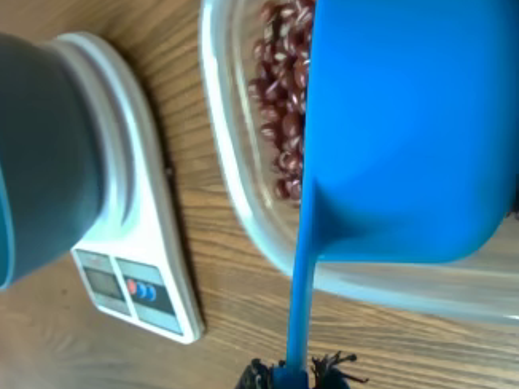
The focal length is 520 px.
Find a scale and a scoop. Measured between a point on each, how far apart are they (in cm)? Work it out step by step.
Scale: pixel (129, 255), depth ≈ 37.0 cm
Scoop: pixel (419, 69), depth ≈ 10.5 cm
Gap across the image ≈ 16.4 cm
Depth gap = 37.0 - 10.5 = 26.5 cm
Straight-line distance = sqrt(gap across the image^2 + depth gap^2) = sqrt(16.4^2 + 26.5^2) = 31.2 cm
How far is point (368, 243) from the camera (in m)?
0.111
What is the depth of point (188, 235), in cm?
35.0
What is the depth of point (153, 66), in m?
0.327
